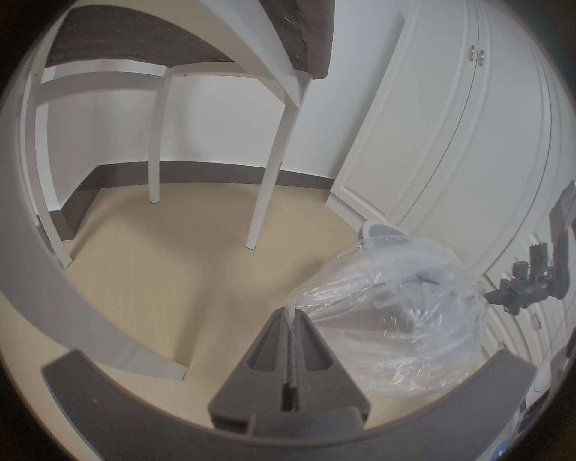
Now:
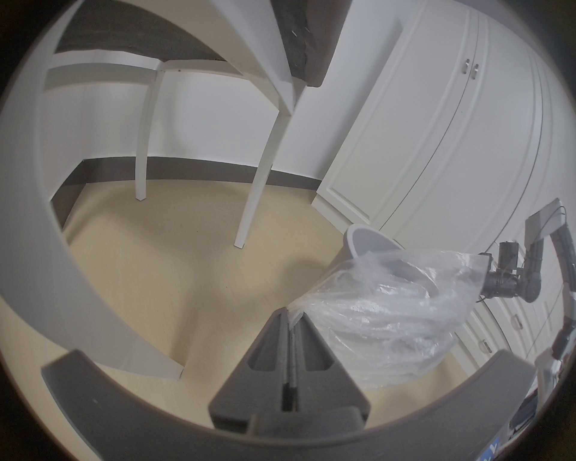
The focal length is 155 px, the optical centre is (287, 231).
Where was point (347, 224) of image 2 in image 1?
[362, 222]
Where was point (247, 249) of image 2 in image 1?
[259, 249]
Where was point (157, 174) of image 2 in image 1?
[171, 178]
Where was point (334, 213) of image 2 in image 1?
[349, 212]
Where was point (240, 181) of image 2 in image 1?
[253, 183]
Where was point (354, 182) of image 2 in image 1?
[368, 179]
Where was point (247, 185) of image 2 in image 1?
[258, 186]
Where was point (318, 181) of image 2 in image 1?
[331, 180]
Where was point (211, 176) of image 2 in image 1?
[223, 178]
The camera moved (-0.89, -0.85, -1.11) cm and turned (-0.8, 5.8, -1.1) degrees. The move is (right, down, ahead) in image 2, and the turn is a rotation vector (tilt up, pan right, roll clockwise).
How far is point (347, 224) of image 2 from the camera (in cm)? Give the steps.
In image 1: (362, 222)
Lens distortion: small
With the camera's turn undone = (362, 222) rotated by (0.8, -5.8, 1.1) degrees = (344, 221)
Disparity in x = 344 - 347 = -3 px, too small to triangulate
Depth ≈ 76.6 cm
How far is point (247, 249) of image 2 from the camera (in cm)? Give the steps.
In image 1: (259, 249)
Lens distortion: small
With the camera's turn undone = (259, 249) rotated by (0.8, -5.8, 1.1) degrees = (242, 247)
Disparity in x = 242 - 247 = -5 px, too small to triangulate
Depth ≈ 44.0 cm
